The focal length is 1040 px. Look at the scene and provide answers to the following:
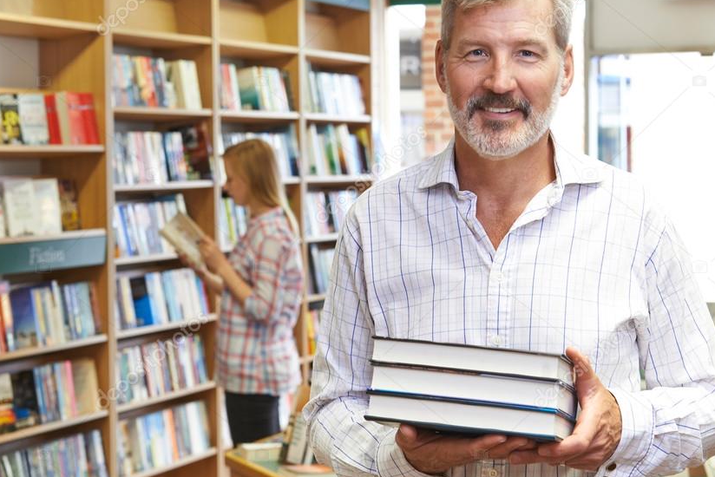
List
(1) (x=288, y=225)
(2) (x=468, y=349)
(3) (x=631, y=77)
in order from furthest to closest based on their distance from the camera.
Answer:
1. (3) (x=631, y=77)
2. (1) (x=288, y=225)
3. (2) (x=468, y=349)

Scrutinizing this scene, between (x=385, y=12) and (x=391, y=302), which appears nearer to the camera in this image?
(x=391, y=302)

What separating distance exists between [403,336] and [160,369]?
3817 mm

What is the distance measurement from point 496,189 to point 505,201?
2cm

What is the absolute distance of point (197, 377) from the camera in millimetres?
5344

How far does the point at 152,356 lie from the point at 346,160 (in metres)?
2.08

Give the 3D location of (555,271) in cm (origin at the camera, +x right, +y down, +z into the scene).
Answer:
(27, 5, 144)

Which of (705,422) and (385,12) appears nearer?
(705,422)

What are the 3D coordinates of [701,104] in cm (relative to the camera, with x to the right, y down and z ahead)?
(222, -87, 676)

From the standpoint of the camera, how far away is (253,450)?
3.05 metres

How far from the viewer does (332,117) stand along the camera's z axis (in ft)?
20.7

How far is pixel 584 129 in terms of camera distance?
275 inches

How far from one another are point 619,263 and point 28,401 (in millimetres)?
3443

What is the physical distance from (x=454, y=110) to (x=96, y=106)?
347 centimetres

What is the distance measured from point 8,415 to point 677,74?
4698 mm

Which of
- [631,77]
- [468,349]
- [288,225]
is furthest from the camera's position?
[631,77]

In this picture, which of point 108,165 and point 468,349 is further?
point 108,165

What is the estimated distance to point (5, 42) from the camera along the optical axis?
449 centimetres

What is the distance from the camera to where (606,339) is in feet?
4.60

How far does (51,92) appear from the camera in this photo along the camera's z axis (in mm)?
4532

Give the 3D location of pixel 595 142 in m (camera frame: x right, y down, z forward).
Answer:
(1.59, -0.64, 6.98)

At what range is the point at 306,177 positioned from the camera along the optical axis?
611 cm

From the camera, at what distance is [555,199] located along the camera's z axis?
4.78ft
